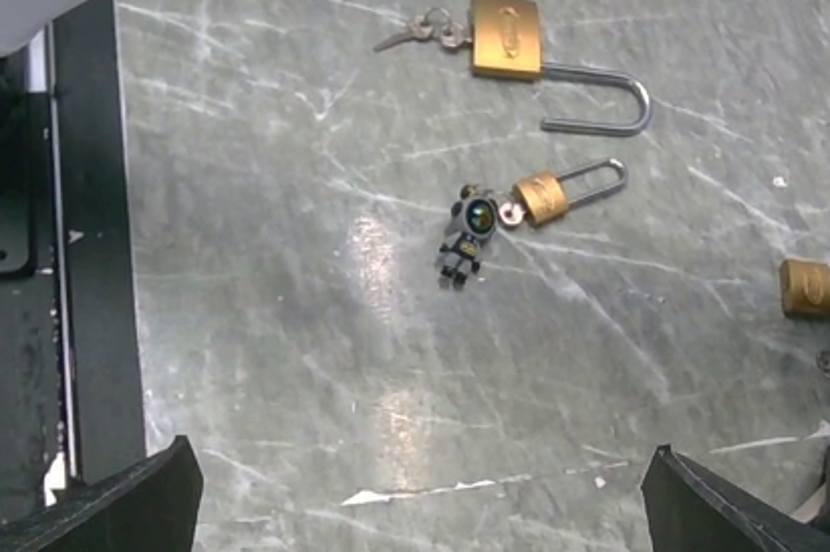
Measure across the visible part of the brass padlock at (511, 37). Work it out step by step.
Real size ≈ 4.7 cm
Edges: (472, 37), (540, 37)
Size in pixels = 540 - 472 = 68 px
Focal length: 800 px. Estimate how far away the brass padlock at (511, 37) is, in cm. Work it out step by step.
Depth = focal length × real size / size in pixels = 800 × 4.7 / 68 = 55.3 cm
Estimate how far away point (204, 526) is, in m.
0.427
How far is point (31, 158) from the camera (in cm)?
45.7
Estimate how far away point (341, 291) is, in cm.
47.5
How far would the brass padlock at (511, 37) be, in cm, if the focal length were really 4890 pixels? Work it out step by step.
Depth = focal length × real size / size in pixels = 4890 × 4.7 / 68 = 338.0 cm
